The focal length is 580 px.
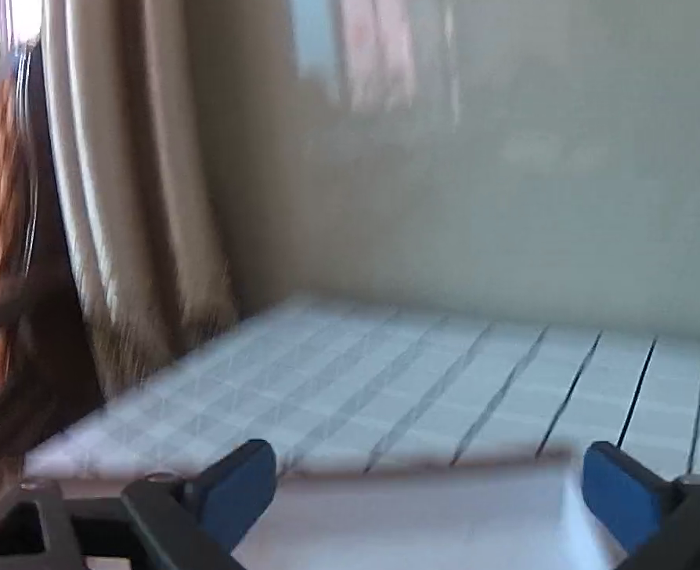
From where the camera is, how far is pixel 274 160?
0.629 metres

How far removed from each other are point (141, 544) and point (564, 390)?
0.363 m

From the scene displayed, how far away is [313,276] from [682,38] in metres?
0.439

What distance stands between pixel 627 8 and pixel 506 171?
0.573 ft

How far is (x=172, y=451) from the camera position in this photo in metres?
0.389

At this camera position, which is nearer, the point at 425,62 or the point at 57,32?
the point at 425,62

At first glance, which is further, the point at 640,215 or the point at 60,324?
the point at 60,324

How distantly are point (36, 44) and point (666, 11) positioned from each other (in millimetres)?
760

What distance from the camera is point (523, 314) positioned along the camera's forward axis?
0.512 metres

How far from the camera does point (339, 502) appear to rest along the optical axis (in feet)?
0.944

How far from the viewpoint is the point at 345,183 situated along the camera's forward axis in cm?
58.4

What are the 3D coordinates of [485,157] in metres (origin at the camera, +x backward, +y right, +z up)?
(-0.491, 0.116, 0.112)

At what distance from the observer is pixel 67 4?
1.779 feet

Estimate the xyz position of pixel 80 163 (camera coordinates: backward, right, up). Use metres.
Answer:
(-0.602, -0.307, 0.137)

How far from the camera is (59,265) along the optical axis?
0.702 metres

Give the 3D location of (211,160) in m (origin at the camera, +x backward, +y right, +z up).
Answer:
(-0.686, -0.170, 0.150)

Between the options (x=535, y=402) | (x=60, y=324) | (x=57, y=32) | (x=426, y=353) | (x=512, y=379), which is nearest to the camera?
(x=535, y=402)

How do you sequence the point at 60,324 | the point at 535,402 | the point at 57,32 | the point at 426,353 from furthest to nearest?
1. the point at 60,324
2. the point at 57,32
3. the point at 426,353
4. the point at 535,402

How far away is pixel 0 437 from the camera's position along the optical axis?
664 mm

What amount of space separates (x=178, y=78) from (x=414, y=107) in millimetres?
261

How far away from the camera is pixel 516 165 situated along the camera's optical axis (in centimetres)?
47.6

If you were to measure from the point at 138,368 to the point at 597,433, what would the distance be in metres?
0.508

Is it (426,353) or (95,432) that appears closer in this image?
(95,432)
